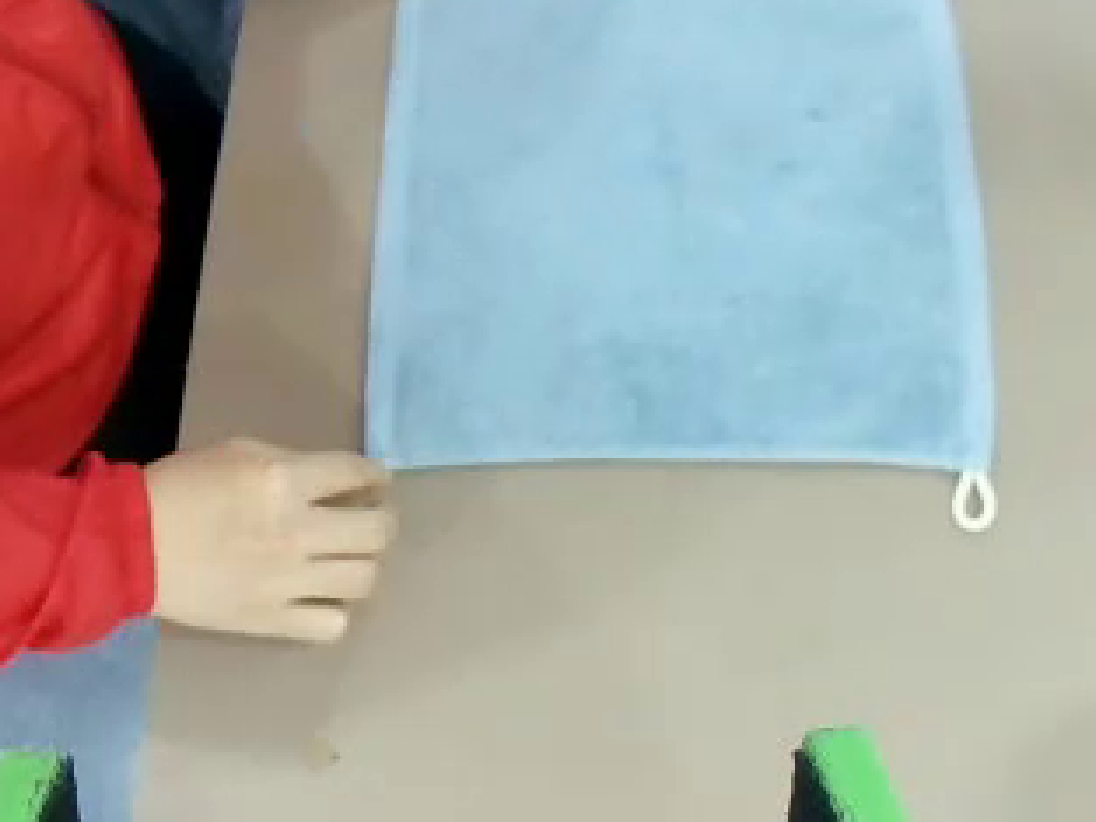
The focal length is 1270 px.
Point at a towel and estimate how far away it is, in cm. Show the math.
Position in the image: (681, 211)
Opposite edges: (376, 216), (982, 216)
Span in pixels = 982 − 376 = 606 px
True span ≈ 35.8 cm
Distance from the camera = focal length × true span / span in pixels = 1270 × 35.8 / 606 = 75.0 cm
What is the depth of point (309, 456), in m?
0.644
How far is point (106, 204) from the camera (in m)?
0.691
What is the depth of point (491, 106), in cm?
75.9
